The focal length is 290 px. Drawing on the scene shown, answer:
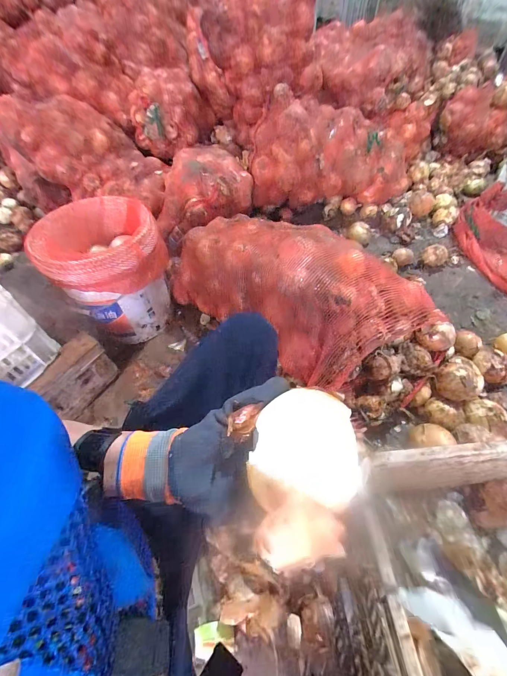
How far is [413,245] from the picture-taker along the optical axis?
1.139m

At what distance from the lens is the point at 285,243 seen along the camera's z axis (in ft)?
2.239

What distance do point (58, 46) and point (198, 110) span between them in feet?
1.865

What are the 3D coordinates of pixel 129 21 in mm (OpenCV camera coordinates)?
(-529, -1354, 1232)

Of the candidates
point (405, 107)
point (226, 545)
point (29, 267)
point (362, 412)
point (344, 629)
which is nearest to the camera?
point (344, 629)

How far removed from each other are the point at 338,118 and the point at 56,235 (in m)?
1.050

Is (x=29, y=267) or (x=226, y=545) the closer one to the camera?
(x=226, y=545)

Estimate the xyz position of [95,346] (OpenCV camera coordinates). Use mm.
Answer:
(-380, 19, 692)

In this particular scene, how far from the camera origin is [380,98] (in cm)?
126.7

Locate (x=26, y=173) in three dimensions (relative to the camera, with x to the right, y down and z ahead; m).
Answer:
(-0.875, -0.635, 1.115)

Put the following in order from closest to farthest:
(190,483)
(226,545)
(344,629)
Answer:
(190,483) → (344,629) → (226,545)

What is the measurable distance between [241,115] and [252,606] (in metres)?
1.508

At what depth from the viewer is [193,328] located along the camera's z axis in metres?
0.916

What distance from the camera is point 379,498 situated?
59.5 cm

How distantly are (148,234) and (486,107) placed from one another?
5.253ft

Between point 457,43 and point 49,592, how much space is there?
2.490 meters

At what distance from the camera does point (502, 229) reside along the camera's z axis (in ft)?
3.507

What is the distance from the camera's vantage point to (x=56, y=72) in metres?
1.157

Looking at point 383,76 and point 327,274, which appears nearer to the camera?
point 327,274

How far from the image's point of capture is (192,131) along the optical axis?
116.4 cm

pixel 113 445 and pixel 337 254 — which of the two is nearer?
pixel 113 445

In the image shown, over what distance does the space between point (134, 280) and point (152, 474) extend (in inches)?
22.62

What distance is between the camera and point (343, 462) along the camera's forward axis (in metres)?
0.205
